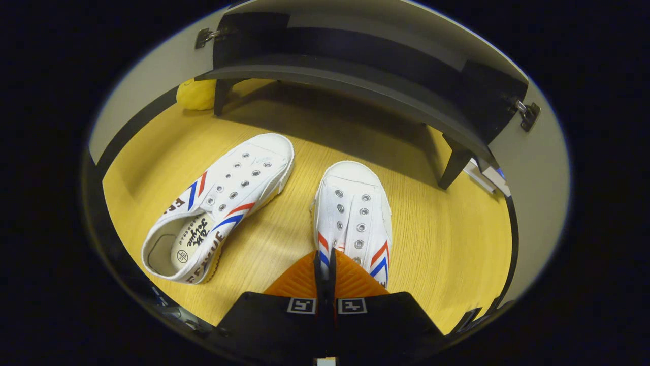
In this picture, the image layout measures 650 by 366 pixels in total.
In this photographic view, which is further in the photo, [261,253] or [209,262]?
[261,253]

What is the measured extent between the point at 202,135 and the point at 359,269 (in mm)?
281

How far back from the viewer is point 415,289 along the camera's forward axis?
127 millimetres

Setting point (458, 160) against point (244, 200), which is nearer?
point (244, 200)

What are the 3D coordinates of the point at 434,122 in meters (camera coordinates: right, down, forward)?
(0.110, -0.073, 0.125)

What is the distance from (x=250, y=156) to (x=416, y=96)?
20.8cm

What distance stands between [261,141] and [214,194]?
83 millimetres

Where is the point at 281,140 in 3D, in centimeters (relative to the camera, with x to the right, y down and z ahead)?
(-4.9, -5.7, 16.8)

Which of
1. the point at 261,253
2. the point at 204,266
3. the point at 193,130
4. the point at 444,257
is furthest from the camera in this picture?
the point at 193,130

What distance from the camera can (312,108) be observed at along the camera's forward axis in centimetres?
26.8

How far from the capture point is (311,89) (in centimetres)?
32.4

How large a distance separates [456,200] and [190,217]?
37.4 centimetres

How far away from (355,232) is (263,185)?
3.52 inches

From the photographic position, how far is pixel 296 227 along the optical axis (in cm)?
14.7

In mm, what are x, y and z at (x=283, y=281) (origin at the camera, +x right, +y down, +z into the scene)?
(-28, 72, 88)

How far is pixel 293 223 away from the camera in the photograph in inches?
5.85

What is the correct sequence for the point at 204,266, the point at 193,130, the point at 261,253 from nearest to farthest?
the point at 204,266 → the point at 261,253 → the point at 193,130

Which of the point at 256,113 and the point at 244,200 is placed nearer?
the point at 244,200

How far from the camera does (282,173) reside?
15.0 cm

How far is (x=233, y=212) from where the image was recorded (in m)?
0.111

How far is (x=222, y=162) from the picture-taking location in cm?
13.5

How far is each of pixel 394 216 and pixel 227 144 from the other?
0.240 meters

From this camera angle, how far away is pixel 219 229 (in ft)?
0.331
